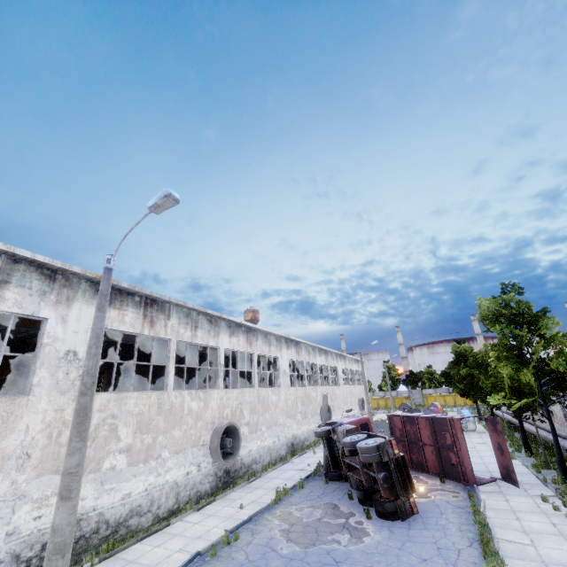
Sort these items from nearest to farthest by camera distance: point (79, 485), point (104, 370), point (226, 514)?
point (79, 485) < point (226, 514) < point (104, 370)

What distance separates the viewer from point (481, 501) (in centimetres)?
1201

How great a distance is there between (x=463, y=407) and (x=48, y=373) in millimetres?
69029

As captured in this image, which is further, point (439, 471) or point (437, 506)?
point (439, 471)

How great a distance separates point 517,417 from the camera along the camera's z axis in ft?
45.5

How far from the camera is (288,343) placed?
27812 mm

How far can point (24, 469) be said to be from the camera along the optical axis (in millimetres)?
8898

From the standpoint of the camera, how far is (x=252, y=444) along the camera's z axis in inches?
765

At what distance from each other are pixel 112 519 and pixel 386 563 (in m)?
9.89

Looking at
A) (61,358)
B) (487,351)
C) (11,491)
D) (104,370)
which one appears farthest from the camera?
(104,370)

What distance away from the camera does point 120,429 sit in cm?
1176

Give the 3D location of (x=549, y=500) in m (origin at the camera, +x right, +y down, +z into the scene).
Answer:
(11.38, 9.26, 12.12)

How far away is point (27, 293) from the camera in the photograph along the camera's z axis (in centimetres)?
993

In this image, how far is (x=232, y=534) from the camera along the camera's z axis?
10.9 metres

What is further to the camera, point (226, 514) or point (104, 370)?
point (104, 370)

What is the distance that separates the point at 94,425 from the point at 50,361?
2.99 meters

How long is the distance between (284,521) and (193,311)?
36.7 feet

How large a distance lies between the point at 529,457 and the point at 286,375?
17812 millimetres

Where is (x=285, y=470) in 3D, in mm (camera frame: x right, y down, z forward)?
(152, 12826, 19406)

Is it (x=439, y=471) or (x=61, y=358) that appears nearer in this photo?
(x=61, y=358)

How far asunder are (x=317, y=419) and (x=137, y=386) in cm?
2059

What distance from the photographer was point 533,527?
9992 millimetres

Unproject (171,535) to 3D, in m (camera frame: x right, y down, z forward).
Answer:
(-4.42, 9.94, 11.18)
